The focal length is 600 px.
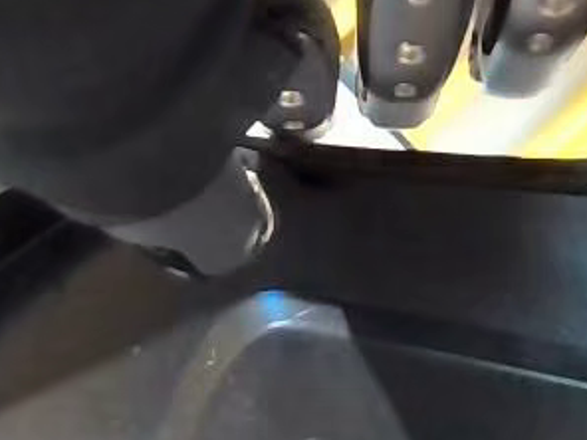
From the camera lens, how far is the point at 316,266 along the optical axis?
140 mm

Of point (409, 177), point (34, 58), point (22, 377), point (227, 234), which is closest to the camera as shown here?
point (34, 58)

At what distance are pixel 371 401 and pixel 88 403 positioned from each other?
77 millimetres

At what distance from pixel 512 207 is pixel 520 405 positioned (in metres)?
0.043

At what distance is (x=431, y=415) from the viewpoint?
13.7cm

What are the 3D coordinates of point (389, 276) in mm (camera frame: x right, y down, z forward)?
(22, 13, 135)

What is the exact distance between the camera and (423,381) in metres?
0.137

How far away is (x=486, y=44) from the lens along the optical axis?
106mm

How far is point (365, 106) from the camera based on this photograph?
0.413ft

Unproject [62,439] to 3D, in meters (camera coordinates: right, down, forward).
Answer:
(-0.061, 0.057, 0.172)

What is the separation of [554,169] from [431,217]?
0.029m

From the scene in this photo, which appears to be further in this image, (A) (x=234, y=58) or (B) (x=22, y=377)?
(B) (x=22, y=377)

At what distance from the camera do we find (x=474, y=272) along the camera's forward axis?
129 millimetres

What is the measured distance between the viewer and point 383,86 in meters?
0.116

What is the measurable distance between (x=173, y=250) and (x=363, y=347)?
0.064m

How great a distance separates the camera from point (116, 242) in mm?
165

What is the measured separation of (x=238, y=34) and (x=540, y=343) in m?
0.095

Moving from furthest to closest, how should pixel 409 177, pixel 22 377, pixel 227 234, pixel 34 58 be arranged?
pixel 22 377 > pixel 409 177 > pixel 227 234 > pixel 34 58

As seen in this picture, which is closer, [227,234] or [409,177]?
[227,234]

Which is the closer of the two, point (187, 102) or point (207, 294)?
point (187, 102)

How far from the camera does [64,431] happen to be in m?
0.172

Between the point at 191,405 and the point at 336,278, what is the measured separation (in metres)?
0.051

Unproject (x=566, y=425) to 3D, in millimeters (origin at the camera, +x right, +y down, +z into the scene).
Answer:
(58, 43, 127)
